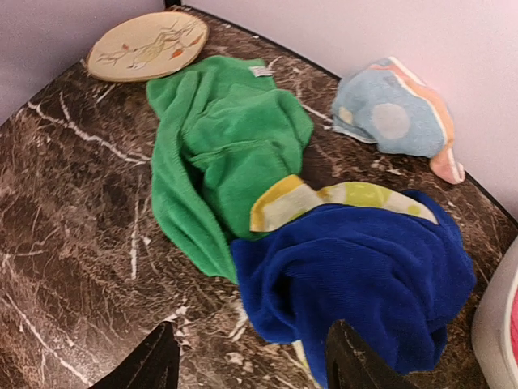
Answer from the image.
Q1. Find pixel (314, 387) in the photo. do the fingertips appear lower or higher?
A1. Higher.

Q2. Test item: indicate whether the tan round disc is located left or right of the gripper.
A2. Left.

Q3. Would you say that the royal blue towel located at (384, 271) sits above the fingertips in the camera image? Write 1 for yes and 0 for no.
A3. 1.

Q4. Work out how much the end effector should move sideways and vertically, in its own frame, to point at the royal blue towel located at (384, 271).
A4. Right by 3.9 in; down by 1.8 in.

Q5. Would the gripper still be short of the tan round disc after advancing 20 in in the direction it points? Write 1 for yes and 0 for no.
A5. 0

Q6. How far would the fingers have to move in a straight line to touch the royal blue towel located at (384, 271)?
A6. 5.4 in.

